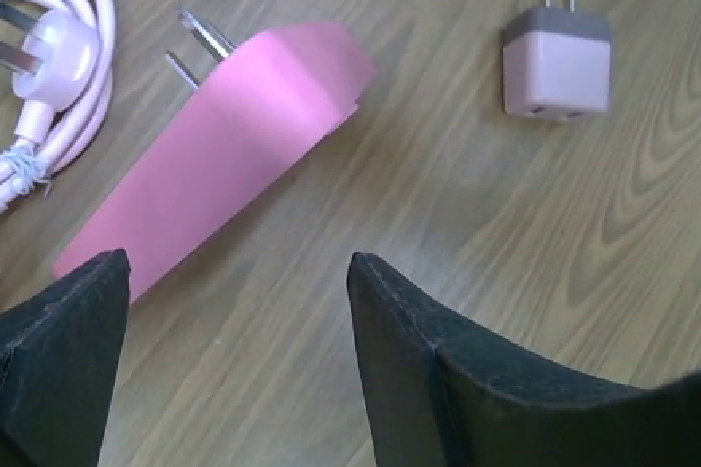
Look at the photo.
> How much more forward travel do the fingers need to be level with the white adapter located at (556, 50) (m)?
0.136 m
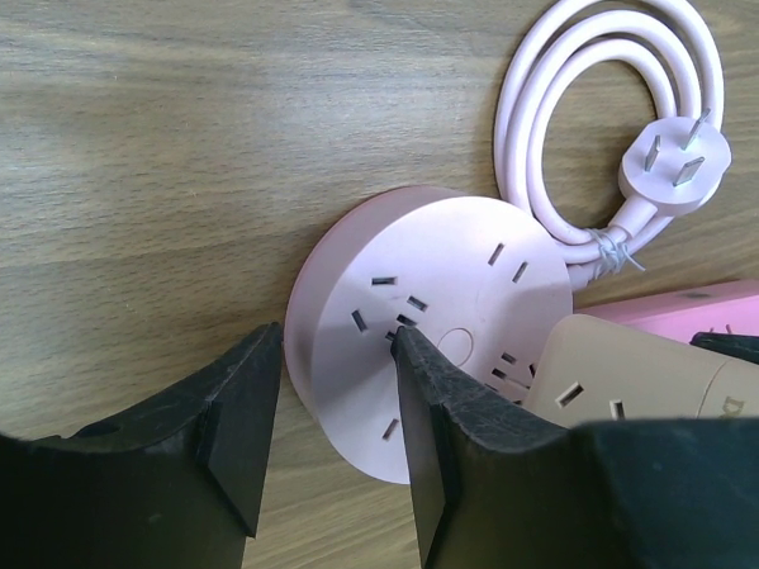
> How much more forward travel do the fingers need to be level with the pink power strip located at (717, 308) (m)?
0.043 m
